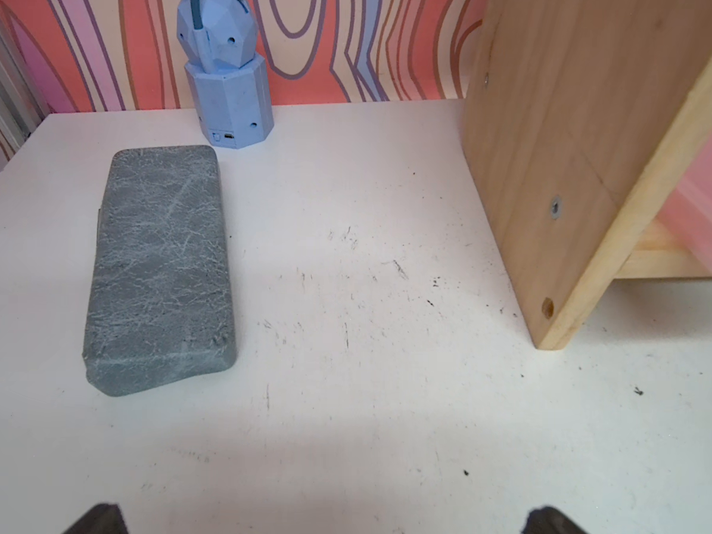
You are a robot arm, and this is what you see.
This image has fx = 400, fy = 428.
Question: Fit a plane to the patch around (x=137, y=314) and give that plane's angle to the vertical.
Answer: About 79°

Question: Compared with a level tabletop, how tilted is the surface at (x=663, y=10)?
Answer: About 90°

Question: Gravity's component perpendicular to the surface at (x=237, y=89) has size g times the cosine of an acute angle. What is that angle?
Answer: About 87°

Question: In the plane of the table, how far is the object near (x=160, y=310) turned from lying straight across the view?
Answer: About 75°

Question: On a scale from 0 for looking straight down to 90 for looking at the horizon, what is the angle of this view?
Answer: About 46°

